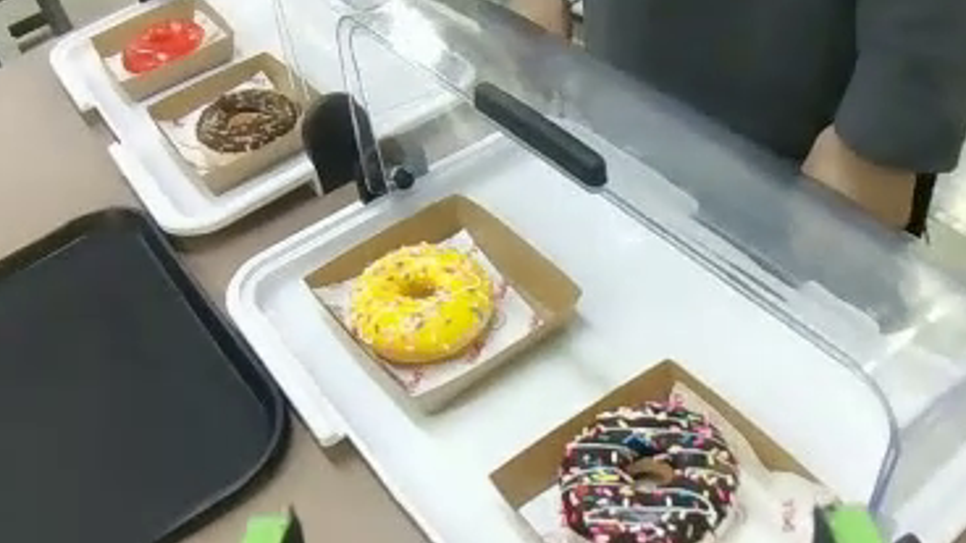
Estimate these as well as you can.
To guard the yellow donut at 423,302 against a sideways collision with the chocolate donut at 242,119, on which side of the yellow donut at 423,302 should a bumper go, left or right?
left

If someone behind the camera can't find the yellow donut at 423,302, should I say check to the left or right of the chocolate donut at 242,119?
right

Suppose the image is rotated 180 degrees. Which of the yellow donut at 423,302 or the chocolate donut at 242,119 would end up nearer the top edge?
the yellow donut

